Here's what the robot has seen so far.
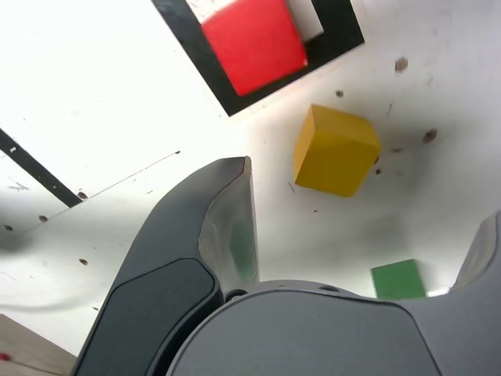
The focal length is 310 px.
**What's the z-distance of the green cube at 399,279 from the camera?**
Estimated at 27.5 cm.

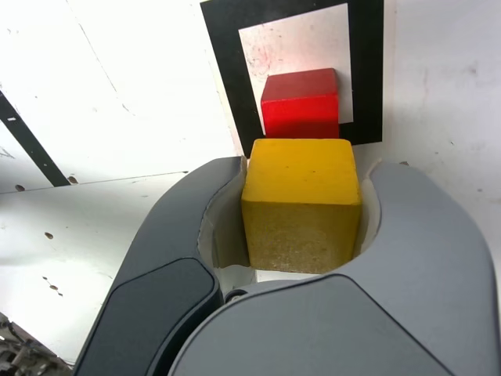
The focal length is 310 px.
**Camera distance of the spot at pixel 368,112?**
About 19.7 cm.

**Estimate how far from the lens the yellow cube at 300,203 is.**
Estimated at 10.1 cm.

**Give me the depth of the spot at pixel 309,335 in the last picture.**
The depth is 5.3 cm.

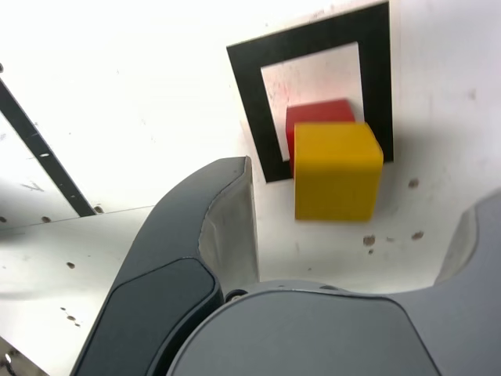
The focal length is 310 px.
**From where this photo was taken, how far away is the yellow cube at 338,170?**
I'd estimate 14.4 cm.

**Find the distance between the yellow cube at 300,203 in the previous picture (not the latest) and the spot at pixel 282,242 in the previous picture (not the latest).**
The distance is about 2.0 cm.

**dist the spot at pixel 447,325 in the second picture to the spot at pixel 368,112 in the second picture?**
Looks like 16.7 cm.

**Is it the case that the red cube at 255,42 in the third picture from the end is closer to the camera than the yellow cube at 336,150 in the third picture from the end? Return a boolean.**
True

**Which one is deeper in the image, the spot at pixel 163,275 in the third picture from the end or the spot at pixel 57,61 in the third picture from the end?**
The spot at pixel 57,61 in the third picture from the end is farther.

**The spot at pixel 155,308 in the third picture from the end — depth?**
It's 6.5 cm away.

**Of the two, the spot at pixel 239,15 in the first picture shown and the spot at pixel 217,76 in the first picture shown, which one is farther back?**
My answer is the spot at pixel 217,76 in the first picture shown.

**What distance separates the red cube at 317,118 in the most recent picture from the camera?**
Roughly 18.5 cm.

